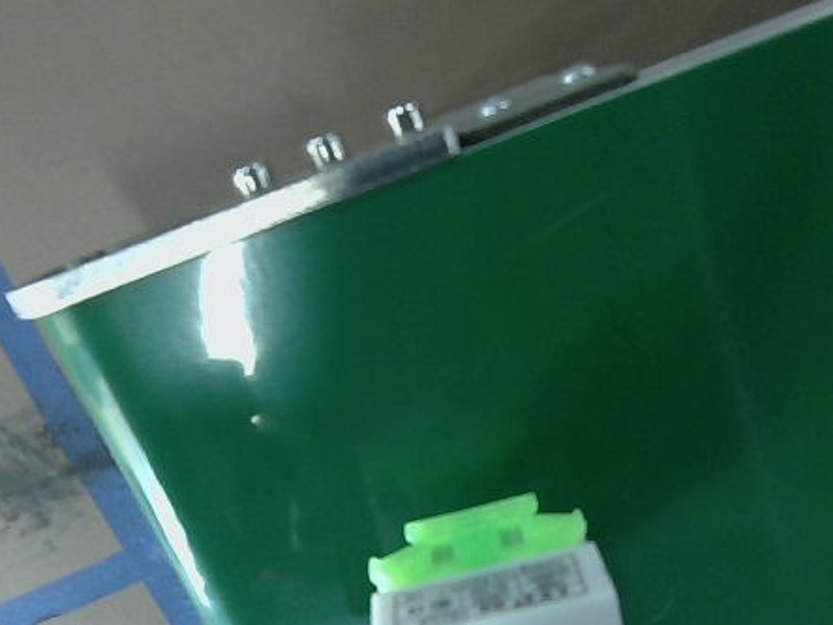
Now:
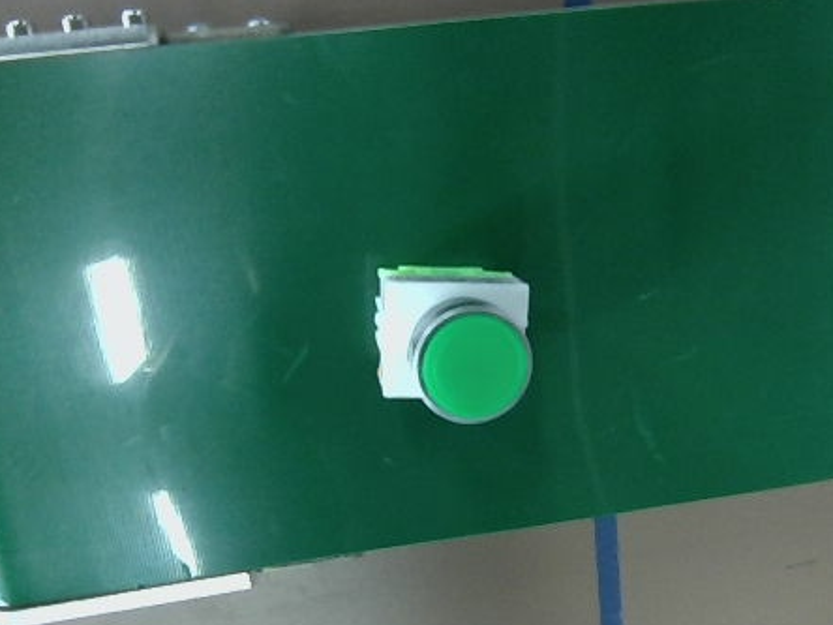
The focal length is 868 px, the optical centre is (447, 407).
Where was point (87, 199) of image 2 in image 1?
[401, 389]
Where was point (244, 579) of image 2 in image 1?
out of view
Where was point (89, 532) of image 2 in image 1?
out of view
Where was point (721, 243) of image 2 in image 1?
out of view
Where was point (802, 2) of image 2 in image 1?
out of view
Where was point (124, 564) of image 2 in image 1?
out of view
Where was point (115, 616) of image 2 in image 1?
out of view
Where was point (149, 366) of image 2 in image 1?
hidden
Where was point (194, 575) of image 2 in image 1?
out of view
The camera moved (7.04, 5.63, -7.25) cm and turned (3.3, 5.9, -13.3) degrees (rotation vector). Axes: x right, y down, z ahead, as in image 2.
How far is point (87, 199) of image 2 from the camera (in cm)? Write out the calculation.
Match in image 1: (401, 389)
Lens distortion: small
With the camera's turn undone = (401, 389) rotated by (-3.3, -5.9, 13.3) degrees = (311, 418)
Disparity in x = 311 - 87 = 224 px
Pixels from centre = 311 - 447 = -136 px
Depth = (focal length · move right - pixels from centre · move ahead) / disparity = (868 · 7.04 - (-136) · (-7.25)) / 224 = (6110.72 - 986) / 224 = 5124.72 / 224 = 22.9 cm
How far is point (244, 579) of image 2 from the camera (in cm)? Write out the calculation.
Match in image 1: out of view, so can't triangulate
Depth ≈ 26.3 cm
